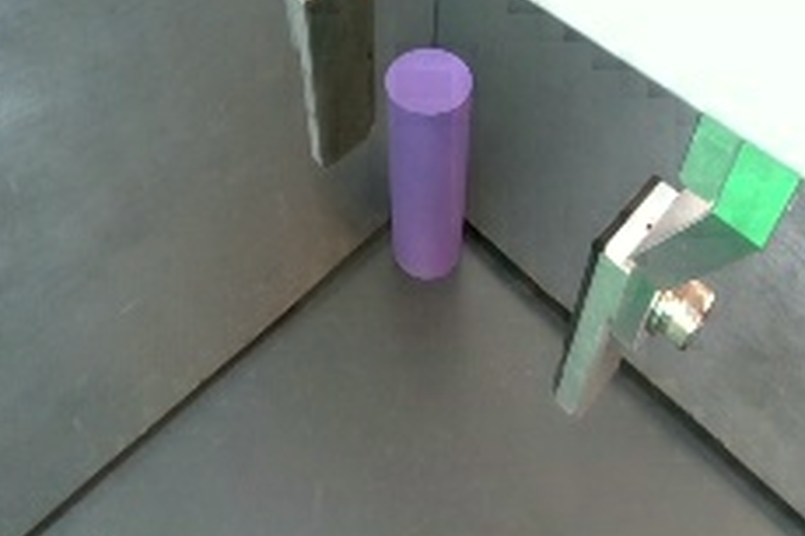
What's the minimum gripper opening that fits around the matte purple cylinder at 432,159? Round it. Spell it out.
Two inches
